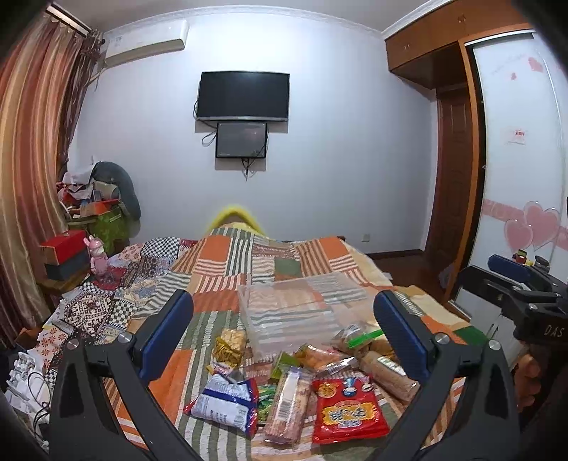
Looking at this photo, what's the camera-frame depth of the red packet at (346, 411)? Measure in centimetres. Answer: I'd estimate 18.8cm.
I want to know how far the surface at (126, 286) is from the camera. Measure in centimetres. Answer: I'd estimate 75.7cm.
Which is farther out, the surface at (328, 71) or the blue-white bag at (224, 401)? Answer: It would be the surface at (328, 71).
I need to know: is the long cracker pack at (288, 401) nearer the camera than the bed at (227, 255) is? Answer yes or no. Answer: Yes
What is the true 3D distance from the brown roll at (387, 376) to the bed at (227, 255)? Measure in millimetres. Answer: Somewhere around 750mm.
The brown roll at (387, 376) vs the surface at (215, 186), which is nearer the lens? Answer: That's the brown roll at (387, 376).
